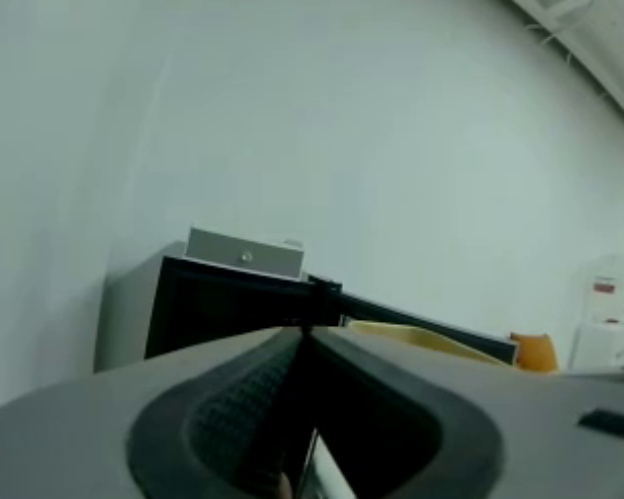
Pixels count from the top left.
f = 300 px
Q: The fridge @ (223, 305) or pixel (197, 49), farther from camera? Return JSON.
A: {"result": "pixel (197, 49)"}
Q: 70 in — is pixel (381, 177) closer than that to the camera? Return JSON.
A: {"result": true}
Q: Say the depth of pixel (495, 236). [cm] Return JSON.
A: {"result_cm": 143}
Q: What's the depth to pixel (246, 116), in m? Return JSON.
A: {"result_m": 0.94}
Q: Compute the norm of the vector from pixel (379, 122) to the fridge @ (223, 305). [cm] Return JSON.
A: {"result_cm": 91}
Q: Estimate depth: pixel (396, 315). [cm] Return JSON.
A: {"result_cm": 54}
